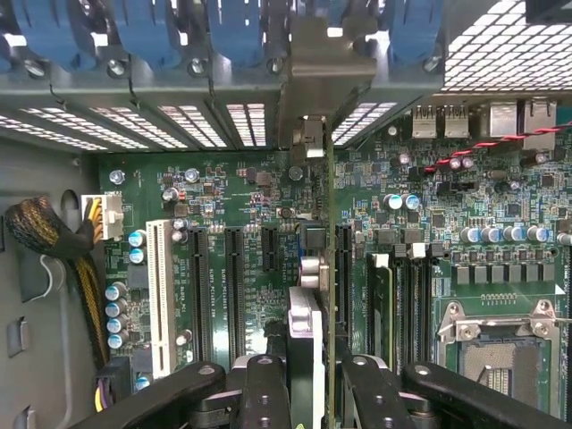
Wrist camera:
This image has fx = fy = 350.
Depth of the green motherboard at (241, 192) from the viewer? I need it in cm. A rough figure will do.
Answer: about 20 cm
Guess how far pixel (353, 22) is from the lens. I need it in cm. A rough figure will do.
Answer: about 8 cm
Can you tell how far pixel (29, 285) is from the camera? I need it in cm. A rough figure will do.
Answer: about 15 cm
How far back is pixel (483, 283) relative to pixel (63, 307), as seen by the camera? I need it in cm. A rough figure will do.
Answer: about 4 cm
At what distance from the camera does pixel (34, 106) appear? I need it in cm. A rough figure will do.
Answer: about 10 cm
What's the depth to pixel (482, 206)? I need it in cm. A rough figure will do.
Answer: about 21 cm
